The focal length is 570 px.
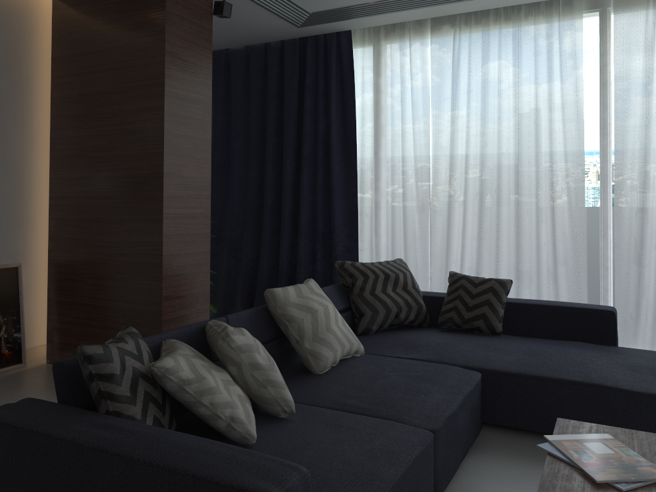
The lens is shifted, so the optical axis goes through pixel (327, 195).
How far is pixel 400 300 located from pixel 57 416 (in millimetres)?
2321

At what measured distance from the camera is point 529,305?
3481 mm

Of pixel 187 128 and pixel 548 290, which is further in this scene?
pixel 548 290

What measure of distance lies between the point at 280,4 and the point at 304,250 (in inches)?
78.6

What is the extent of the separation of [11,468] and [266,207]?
11.6 feet

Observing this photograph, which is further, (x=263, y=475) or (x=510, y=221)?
(x=510, y=221)

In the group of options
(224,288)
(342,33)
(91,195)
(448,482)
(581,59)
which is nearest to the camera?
(448,482)

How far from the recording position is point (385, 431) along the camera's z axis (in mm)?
1969

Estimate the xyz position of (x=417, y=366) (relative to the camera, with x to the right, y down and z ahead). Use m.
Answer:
(0.44, 0.83, 2.76)

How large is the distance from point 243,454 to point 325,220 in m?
3.53

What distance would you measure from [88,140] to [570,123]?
3322 mm

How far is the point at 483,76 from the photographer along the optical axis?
4.24 m

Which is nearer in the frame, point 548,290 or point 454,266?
point 548,290

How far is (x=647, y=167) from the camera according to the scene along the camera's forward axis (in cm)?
368

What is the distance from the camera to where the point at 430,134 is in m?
4.46

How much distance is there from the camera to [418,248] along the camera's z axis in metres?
4.50

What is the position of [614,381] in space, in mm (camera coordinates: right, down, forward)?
(1303, 845, 2571)

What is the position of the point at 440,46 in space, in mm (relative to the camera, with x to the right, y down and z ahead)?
(881, -1168, 4433)

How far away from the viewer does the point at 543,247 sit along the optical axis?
4.07 meters

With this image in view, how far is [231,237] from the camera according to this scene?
518cm

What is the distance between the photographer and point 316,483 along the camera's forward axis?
1566 mm

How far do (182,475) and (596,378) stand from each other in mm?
2076

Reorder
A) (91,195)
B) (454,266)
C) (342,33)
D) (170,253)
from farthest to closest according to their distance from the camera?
(342,33) → (454,266) → (91,195) → (170,253)
